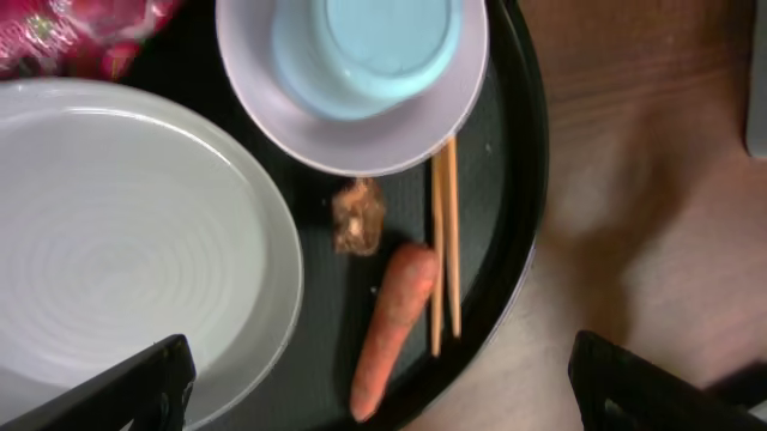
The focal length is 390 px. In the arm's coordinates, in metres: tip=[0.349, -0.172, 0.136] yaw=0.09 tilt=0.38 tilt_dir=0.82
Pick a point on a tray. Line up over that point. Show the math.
Tray: at (296, 401)
Where the gripper would land: (313, 224)
Error right in the picture ≈ -0.015 m
Error up in the picture ≈ -0.118 m
Picture right, in the arm's axes = (cos(yaw), sin(yaw)) = (cos(0.09), sin(0.09)) = (0.996, 0.090)
Picture up, in the arm's axes = (-sin(yaw), cos(yaw)) = (-0.090, 0.996)
Move = error right · picture right + error up · picture up = -0.015 · (0.996, 0.090) + (-0.118) · (-0.090, 0.996) = (-0.004, -0.119) m
Target = tip + move = (0.349, -0.172) + (-0.004, -0.119) = (0.345, -0.291) m
Length of the move = √((-0.004)² + (-0.119)²) = 0.119 m
Already lined up (within 0.02 m)? 0.119 ≥ 0.02, so no
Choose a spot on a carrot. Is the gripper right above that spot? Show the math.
Carrot: at (411, 271)
Where the gripper would land: (313, 224)
Error right in the picture ≈ 0.052 m
Error up in the picture ≈ -0.024 m
Picture right, in the arm's axes = (cos(yaw), sin(yaw)) = (cos(0.09), sin(0.09)) = (0.996, 0.090)
Picture up, in the arm's axes = (-sin(yaw), cos(yaw)) = (-0.090, 0.996)
Move = error right · picture right + error up · picture up = 0.052 · (0.996, 0.090) + (-0.024) · (-0.090, 0.996) = (0.054, -0.019) m
Target = tip + move = (0.349, -0.172) + (0.054, -0.019) = (0.403, -0.191) m
Length of the move = √(0.054² + (-0.019)²) = 0.057 m
Lined up (within 0.02 m)? 0.057 ≥ 0.02, so no
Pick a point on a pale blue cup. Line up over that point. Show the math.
Pale blue cup: at (363, 53)
Where the gripper would land: (313, 224)
Error right in the picture ≈ 0.009 m
Error up in the picture ≈ 0.079 m
Picture right, in the arm's axes = (cos(yaw), sin(yaw)) = (cos(0.09), sin(0.09)) = (0.996, 0.090)
Picture up, in the arm's axes = (-sin(yaw), cos(yaw)) = (-0.090, 0.996)
Move = error right · picture right + error up · picture up = 0.009 · (0.996, 0.090) + 0.079 · (-0.090, 0.996) = (0.002, 0.079) m
Target = tip + move = (0.349, -0.172) + (0.002, 0.079) = (0.351, -0.093) m
Length of the move = √(0.002² + 0.079²) = 0.079 m
Already lined up (within 0.02 m)? 0.079 ≥ 0.02, so no
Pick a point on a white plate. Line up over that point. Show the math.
White plate: at (150, 249)
Where the gripper would land: (313, 224)
Error right in the picture ≈ -0.086 m
Error up in the picture ≈ -0.007 m
Picture right, in the arm's axes = (cos(yaw), sin(yaw)) = (cos(0.09), sin(0.09)) = (0.996, 0.090)
Picture up, in the arm's axes = (-sin(yaw), cos(yaw)) = (-0.090, 0.996)
Move = error right · picture right + error up · picture up = -0.086 · (0.996, 0.090) + (-0.007) · (-0.090, 0.996) = (-0.085, -0.015) m
Target = tip + move = (0.349, -0.172) + (-0.085, -0.015) = (0.264, -0.187) m
Length of the move = √((-0.085)² + (-0.015)²) = 0.086 m
Already lined up (within 0.02 m)? 0.086 ≥ 0.02, so no
